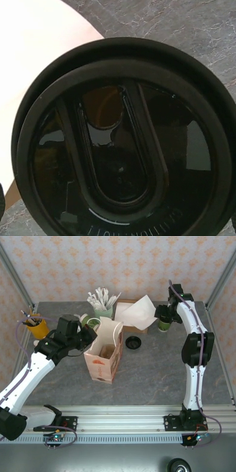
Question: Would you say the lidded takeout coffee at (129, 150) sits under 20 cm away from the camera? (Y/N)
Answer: Y.

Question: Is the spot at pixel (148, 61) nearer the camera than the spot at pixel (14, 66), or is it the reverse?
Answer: spot at pixel (148, 61)

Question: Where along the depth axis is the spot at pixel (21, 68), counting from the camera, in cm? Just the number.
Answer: 15.4

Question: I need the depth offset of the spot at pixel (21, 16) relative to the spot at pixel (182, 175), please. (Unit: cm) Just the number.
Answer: 6.7

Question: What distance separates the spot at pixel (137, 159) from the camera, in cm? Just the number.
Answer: 7.8

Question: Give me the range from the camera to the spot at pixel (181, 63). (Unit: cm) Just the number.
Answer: 7.9

